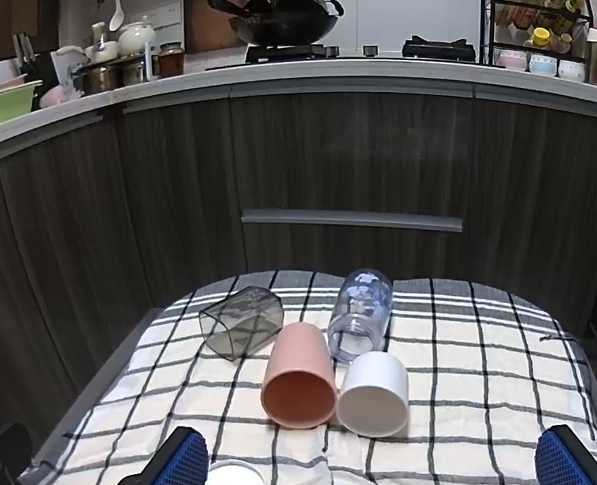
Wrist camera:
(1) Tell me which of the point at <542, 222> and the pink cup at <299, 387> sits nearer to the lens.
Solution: The pink cup at <299, 387>.
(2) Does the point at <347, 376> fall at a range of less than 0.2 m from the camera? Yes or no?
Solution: No.
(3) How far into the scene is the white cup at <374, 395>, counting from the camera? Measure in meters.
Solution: 0.359 m.
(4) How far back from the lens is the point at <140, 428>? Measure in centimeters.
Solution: 40.5 cm.
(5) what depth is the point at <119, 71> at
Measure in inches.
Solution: 59.0 in.
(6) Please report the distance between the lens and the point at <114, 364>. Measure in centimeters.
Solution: 117.6 cm.
